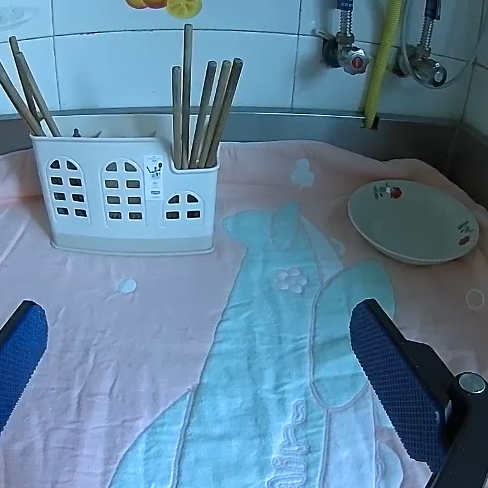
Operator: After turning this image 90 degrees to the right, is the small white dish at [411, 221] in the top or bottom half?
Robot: Bottom
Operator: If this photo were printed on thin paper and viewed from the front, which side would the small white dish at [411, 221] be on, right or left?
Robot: Right
